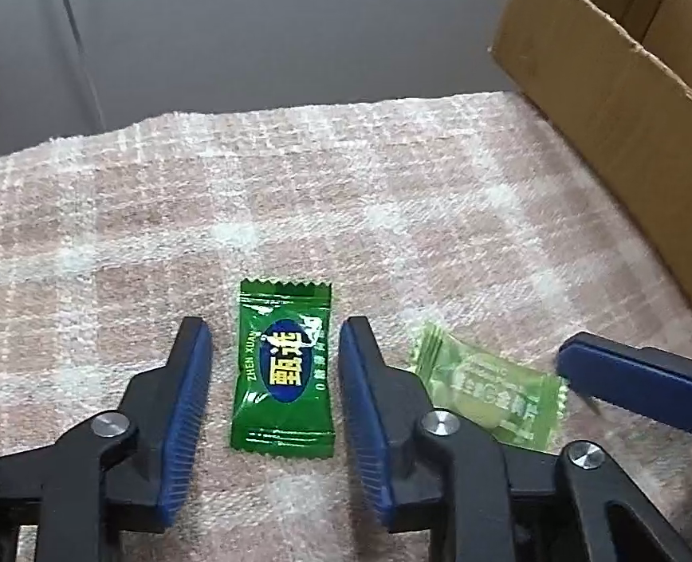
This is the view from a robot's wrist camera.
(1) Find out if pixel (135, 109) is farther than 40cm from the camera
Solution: Yes.
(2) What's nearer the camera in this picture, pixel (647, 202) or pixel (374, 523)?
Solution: pixel (374, 523)
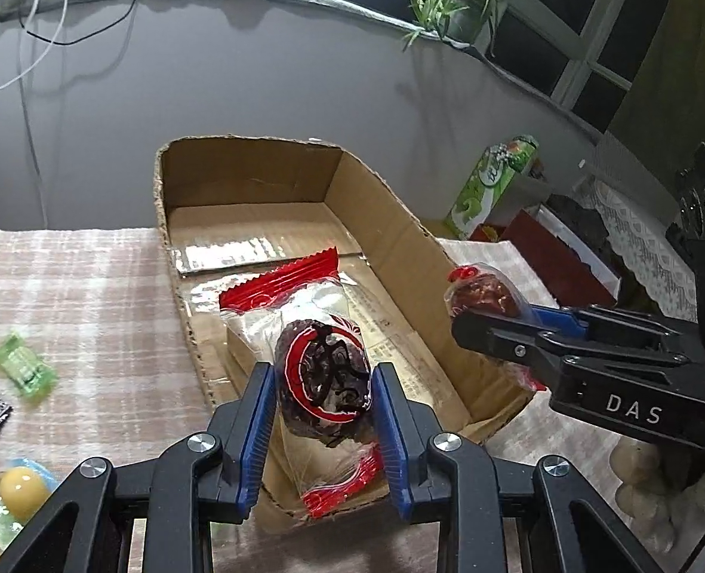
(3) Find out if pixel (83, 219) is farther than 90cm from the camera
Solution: No.
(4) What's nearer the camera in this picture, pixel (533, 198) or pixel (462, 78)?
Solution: pixel (462, 78)
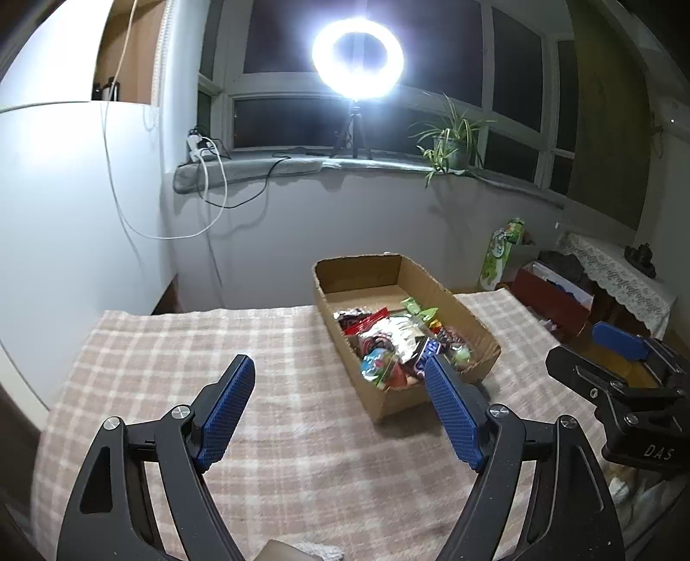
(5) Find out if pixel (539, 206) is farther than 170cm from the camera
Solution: No.
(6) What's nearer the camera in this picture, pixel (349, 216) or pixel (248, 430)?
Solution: pixel (248, 430)
